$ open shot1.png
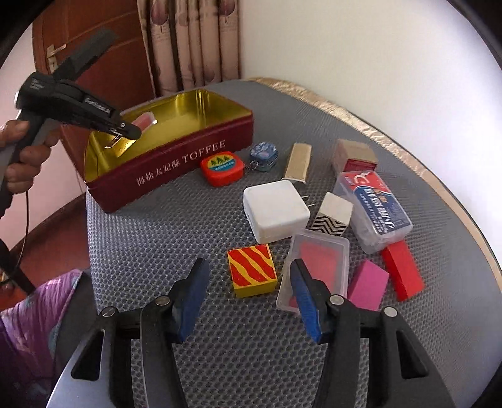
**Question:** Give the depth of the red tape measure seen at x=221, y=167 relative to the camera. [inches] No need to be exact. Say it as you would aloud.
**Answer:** nine inches

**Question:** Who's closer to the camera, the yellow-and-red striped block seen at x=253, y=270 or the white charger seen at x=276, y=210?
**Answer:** the yellow-and-red striped block

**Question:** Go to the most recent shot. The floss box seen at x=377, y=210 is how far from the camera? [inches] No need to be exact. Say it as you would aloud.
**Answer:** seven inches

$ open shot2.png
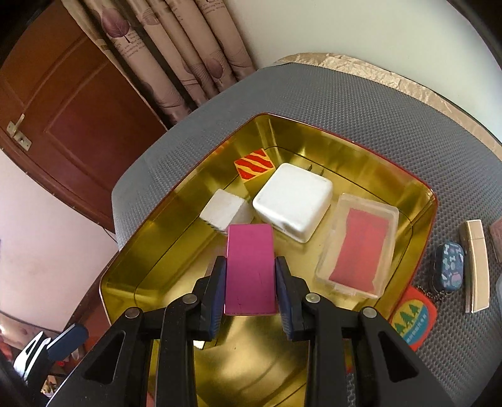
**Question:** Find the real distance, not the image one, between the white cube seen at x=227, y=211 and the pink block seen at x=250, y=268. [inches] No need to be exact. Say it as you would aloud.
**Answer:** two inches

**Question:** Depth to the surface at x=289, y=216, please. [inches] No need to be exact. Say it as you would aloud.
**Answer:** six inches

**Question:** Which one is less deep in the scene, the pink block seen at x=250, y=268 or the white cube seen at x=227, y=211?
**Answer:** the pink block

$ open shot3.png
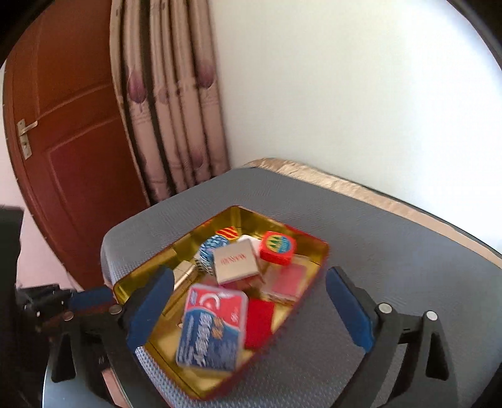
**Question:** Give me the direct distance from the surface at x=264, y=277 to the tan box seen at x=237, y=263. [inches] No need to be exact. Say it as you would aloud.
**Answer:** two inches

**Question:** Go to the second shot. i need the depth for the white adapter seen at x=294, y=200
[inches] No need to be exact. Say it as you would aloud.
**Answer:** six inches

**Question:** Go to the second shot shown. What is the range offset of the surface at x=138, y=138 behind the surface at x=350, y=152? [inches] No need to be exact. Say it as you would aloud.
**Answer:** twenty inches

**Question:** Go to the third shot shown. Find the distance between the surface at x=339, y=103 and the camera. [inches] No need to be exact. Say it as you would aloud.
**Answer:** seventeen inches

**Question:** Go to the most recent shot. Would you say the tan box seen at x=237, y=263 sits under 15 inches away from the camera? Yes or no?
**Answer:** yes

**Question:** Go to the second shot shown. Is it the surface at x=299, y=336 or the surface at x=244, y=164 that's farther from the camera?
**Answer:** the surface at x=244, y=164

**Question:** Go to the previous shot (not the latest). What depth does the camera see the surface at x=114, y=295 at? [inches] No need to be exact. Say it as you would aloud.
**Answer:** five inches

